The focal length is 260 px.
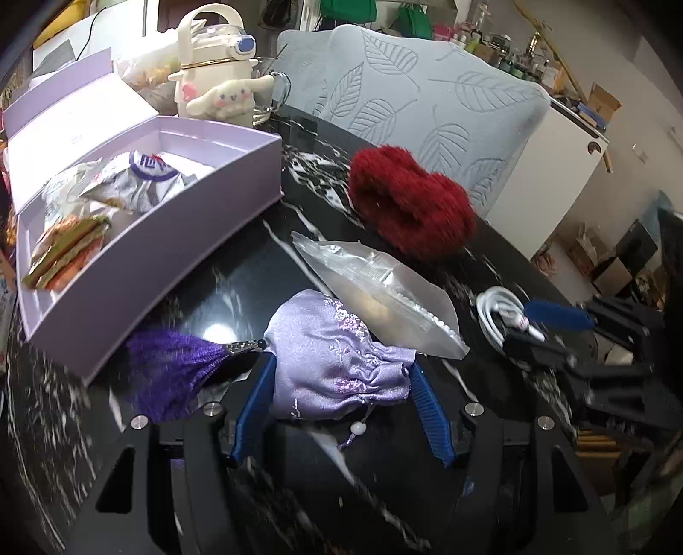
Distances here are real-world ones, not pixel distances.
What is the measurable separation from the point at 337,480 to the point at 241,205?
18.8 centimetres

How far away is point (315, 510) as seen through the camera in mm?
92

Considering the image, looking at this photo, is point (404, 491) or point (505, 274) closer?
point (404, 491)

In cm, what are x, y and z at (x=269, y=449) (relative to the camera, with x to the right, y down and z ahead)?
(-3.5, 7.9, 10.8)

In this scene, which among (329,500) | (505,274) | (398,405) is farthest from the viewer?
(505,274)

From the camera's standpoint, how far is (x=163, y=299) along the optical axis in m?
0.145

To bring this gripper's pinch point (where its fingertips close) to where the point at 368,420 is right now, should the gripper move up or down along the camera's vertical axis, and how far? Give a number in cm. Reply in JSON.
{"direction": "down", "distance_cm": 3.4}

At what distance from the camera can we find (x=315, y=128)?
343 millimetres

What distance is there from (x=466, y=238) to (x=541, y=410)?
0.140m

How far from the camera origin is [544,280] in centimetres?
21.9

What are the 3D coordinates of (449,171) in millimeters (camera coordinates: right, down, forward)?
(175, -188, 364)

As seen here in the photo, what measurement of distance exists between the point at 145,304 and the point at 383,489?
0.174 meters

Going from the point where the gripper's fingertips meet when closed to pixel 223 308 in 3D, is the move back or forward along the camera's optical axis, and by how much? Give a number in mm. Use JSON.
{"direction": "forward", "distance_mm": 19}

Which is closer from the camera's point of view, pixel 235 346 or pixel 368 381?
pixel 368 381

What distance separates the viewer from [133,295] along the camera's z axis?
0.397 ft

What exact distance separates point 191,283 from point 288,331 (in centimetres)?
9.4

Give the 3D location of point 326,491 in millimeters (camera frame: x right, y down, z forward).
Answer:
(-7, 98, 99)

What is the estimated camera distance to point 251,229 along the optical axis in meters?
0.192

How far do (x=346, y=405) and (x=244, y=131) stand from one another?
0.222m

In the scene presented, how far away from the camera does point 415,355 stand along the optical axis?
108 millimetres

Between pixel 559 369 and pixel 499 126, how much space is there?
364 mm

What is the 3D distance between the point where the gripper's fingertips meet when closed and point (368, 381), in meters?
0.032

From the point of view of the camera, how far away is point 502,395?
139mm

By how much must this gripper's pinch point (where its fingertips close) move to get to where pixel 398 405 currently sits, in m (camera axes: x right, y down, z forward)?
(0.032, 0.029, 0.000)

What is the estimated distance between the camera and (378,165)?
0.166 metres

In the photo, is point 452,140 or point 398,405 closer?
point 398,405

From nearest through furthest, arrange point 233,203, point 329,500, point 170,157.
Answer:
point 329,500
point 233,203
point 170,157
